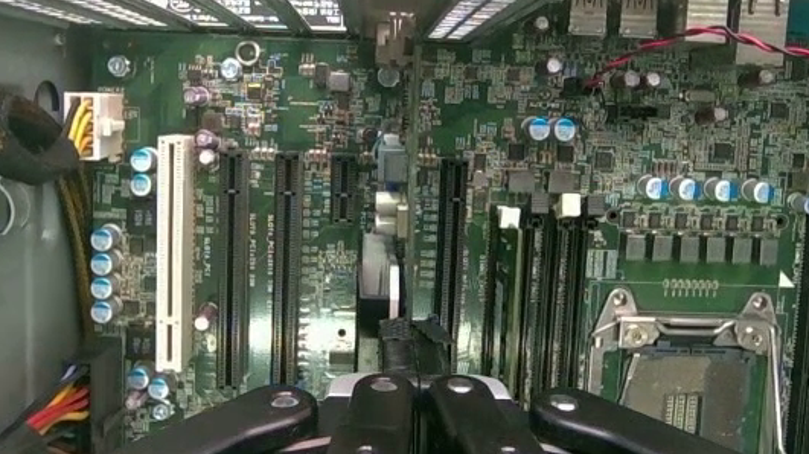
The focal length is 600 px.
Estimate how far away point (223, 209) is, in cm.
22.5
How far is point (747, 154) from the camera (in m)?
0.23
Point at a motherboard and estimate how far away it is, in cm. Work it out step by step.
Location: (594, 230)
Opposite edges: (95, 217), (803, 247)
Apparent span = sqrt((803 - 95)**2 + (247 - 217)**2) = 709 px
Physical span ~ 27.3 cm
Distance from the camera = focal length * physical span / apparent span = 600 * 27.3 / 709 = 23.1 cm
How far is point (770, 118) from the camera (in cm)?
22.9
